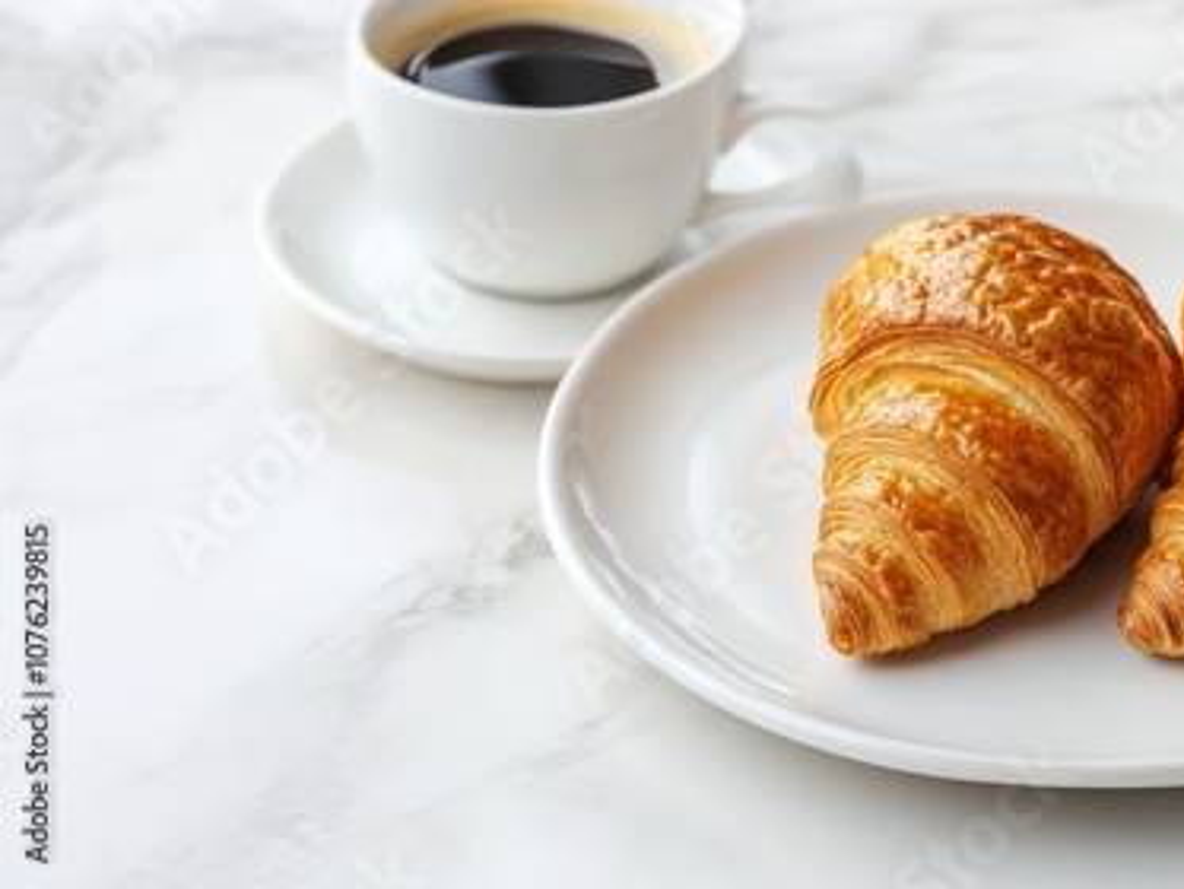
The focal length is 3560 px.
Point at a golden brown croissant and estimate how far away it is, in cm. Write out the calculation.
Location: (979, 420)
Edges: (864, 652), (1068, 236)
Span in the image = √((1068 − 864)² + (652 − 236)²) = 463 px
Real span ≈ 11.5 cm
Distance from the camera = focal length × real span ÷ span in the image = 3560 × 11.5 ÷ 463 = 88.4 cm
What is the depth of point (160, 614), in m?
0.916
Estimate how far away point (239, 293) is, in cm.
103.9
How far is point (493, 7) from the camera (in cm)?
105.7
